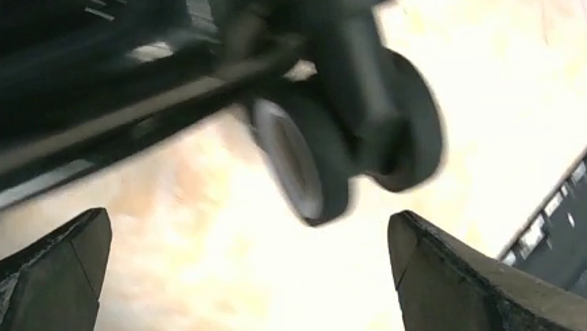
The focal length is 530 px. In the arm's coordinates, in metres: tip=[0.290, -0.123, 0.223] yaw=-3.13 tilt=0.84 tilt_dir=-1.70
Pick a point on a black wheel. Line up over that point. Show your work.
Black wheel: pixel (348, 137)
Going straight down, the gripper lands at: (207, 174)
Offset right in the picture ≈ 0.036 m
Offset up in the picture ≈ 0.025 m
Picture right, in the arm's axes = (cos(yaw), sin(yaw)) = (cos(-3.13), sin(-3.13)) = (-1.000, -0.012)
Picture up, in the arm's axes = (-sin(yaw), cos(yaw)) = (0.012, -1.000)
Move = offset right * picture right + offset up * picture up = 0.036 * (-1.000, -0.012) + 0.025 * (0.012, -1.000) = (-0.036, -0.025) m
Target = tip + move = (0.290, -0.123) + (-0.036, -0.025) = (0.254, -0.148) m
Length of the move = sqrt((-0.036)^2 + (-0.025)^2) = 0.044 m
Lined up before the move (within 0.02 m)? 0.044 >= 0.02, so no
